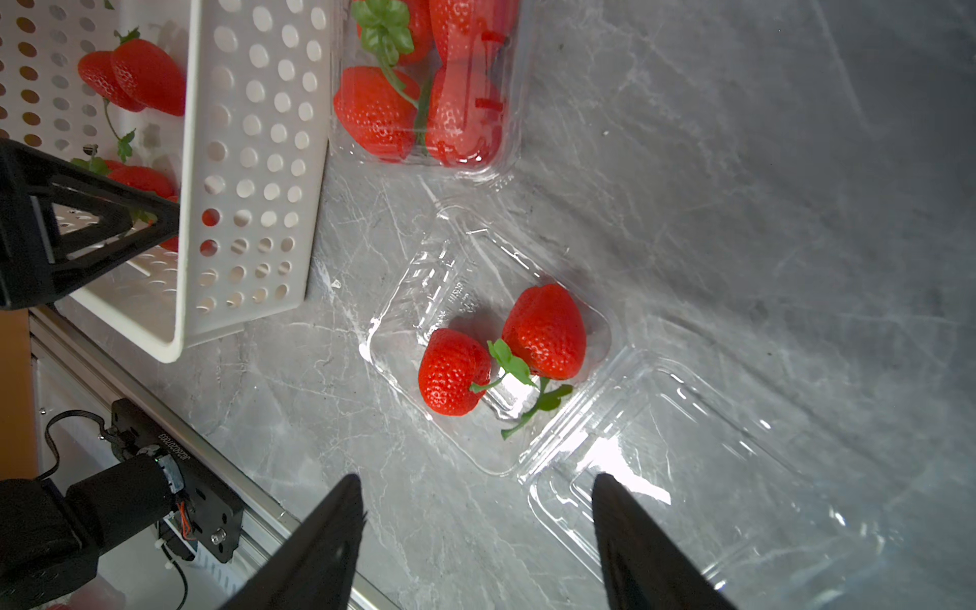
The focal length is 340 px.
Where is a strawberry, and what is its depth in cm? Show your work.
Position in the image: (455, 365)
Endpoints: (421, 362), (478, 383)
Apparent size = √((478 − 421)² + (383 − 362)²) = 61 px
Real size ≈ 3.2 cm
Depth = focal length × real size / apparent size = 340 × 3.2 / 61 = 17.8 cm
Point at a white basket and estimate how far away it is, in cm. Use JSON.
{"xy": [242, 153], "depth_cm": 17.6}
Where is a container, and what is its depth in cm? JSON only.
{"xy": [720, 464], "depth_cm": 15.8}
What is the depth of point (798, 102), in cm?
13.1
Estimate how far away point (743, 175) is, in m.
0.140
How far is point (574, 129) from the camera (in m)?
0.162
